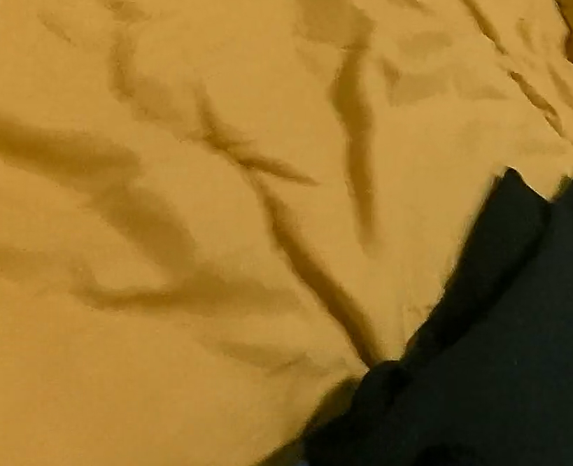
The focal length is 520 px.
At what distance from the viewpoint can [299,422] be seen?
14.5 centimetres

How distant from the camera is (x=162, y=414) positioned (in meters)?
0.126

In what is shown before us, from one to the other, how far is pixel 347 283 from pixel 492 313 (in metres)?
0.067

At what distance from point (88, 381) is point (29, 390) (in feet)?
0.052

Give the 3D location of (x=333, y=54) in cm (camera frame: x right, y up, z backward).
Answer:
(2.1, 9.2, -25.4)

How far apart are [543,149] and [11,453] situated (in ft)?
1.188

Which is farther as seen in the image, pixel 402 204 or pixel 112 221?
pixel 402 204

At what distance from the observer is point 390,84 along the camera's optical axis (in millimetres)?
253

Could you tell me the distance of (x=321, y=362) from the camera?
16.1cm

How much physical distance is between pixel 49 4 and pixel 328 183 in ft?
0.454

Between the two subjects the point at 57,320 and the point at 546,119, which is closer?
the point at 57,320

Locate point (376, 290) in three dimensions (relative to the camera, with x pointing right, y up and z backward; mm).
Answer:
(33, -21, -188)

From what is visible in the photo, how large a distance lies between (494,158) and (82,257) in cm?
23.8

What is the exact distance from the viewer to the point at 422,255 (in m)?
0.213

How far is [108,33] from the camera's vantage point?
7.41 inches

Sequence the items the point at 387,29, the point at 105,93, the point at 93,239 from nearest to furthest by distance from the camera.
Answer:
the point at 93,239
the point at 105,93
the point at 387,29

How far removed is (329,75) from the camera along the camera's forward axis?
0.807ft

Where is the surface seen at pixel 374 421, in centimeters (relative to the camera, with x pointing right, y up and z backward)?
(2.6, -5.6, -14.6)

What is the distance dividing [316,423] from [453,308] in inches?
3.40

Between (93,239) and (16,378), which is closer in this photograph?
(16,378)

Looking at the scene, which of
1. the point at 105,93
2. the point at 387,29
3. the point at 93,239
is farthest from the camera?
the point at 387,29

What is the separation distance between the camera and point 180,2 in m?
0.219

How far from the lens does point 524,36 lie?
0.466 metres
